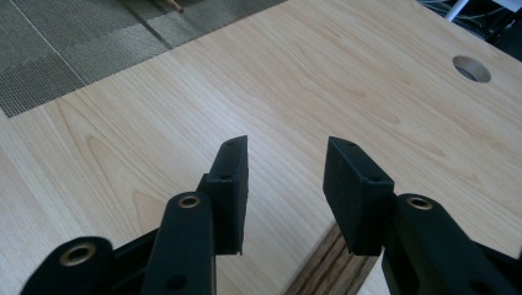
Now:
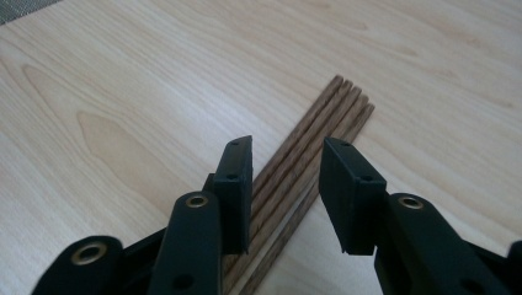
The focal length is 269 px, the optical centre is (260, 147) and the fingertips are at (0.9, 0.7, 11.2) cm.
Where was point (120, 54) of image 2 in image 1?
[174, 131]
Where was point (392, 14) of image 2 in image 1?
[423, 108]
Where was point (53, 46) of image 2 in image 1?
[115, 117]
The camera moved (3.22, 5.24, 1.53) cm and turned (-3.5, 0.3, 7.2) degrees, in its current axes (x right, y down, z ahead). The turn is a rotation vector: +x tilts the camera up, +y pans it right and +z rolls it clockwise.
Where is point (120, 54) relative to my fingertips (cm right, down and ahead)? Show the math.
Match in image 1: (174, 131)
Lens distortion: small
Without the rotation = (174, 131) rotated by (3.5, -0.3, -7.2) degrees = (170, 126)
Parallax in y = 126 - 54 = 72 px
Pixels from centre = 126 - 147 = -21 px
Depth = (focal length × move down - pixels from centre × move ahead) / parallax = (269 × 5.24 - (-21) × 1.53) / 72 = (1409.56 - (-32.13)) / 72 = 1441.69 / 72 = 20.0 cm
Right of the camera ≈ -10.6 cm
Down from the camera ≈ -7.0 cm
From the fingertips = (right, down, depth) - fingertips = (-10.6, -7.0, 20.0) - (0.9, 0.7, 11.2) = (-11.5, -7.7, 8.8) cm
Between the fingers? no
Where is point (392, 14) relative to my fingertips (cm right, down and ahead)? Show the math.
Match in image 1: (423, 108)
Lens distortion: small
Without the rotation = (423, 108) rotated by (3.5, -0.3, -7.2) degrees = (416, 71)
Parallax in y = 71 - 14 = 57 px
Pixels from centre = 71 - 147 = -76 px
Depth = (focal length × move down - pixels from centre × move ahead) / parallax = (269 × 5.24 - (-76) × 1.53) / 57 = (1409.56 - (-116.28)) / 57 = 1525.84 / 57 = 26.8 cm
Right of the camera ≈ 13.3 cm
Down from the camera ≈ -13.5 cm
From the fingertips = (right, down, depth) - fingertips = (13.3, -13.5, 26.8) - (0.9, 0.7, 11.2) = (12.4, -14.2, 15.6) cm
Between the fingers? no
